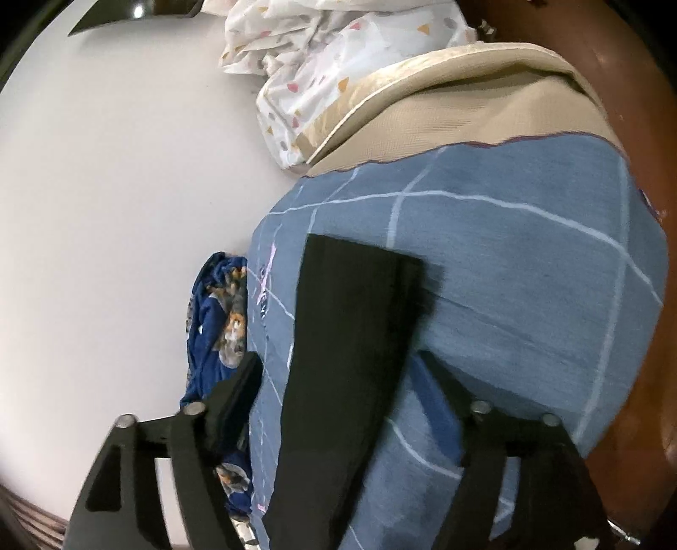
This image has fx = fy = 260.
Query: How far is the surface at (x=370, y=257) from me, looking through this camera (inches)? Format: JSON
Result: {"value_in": 5.4}
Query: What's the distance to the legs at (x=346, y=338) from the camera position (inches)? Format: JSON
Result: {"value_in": 5.8}
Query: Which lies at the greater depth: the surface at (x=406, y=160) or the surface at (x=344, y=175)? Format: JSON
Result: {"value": "surface at (x=344, y=175)"}
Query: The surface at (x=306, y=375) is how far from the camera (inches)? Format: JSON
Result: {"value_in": 7.3}
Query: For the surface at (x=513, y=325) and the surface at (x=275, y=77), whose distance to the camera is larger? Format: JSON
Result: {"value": "surface at (x=275, y=77)"}
